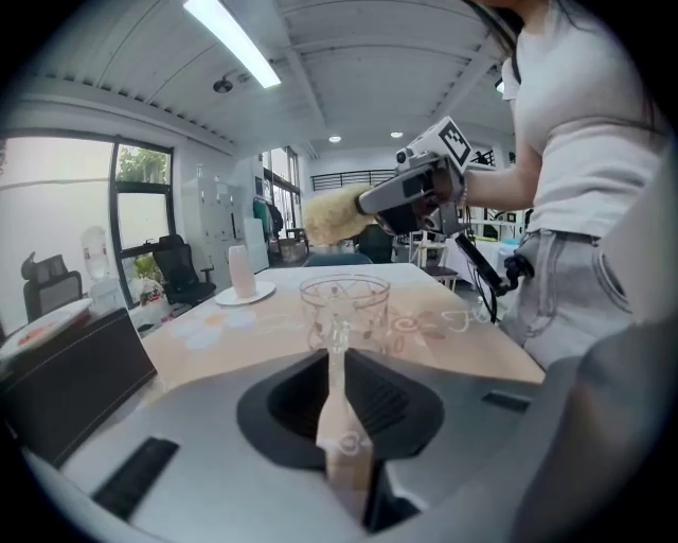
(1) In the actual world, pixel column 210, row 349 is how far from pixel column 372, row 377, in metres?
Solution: 0.234
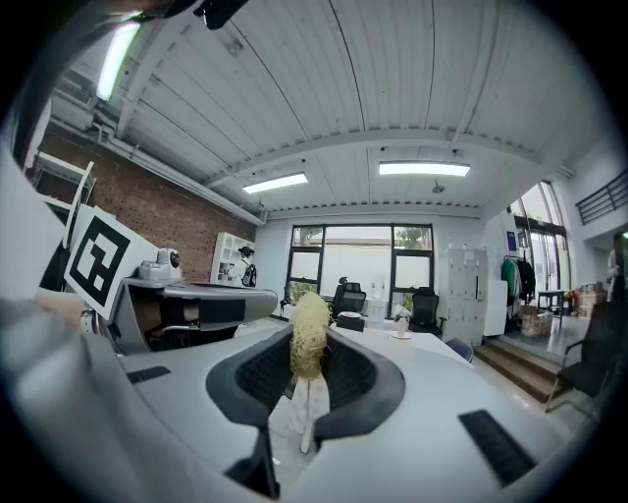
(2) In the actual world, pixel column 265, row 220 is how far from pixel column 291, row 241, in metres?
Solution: 0.928
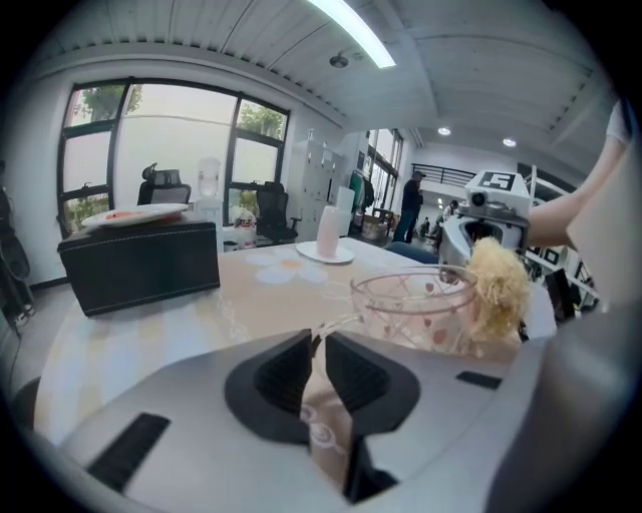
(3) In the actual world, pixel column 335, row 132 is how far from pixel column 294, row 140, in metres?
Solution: 1.012
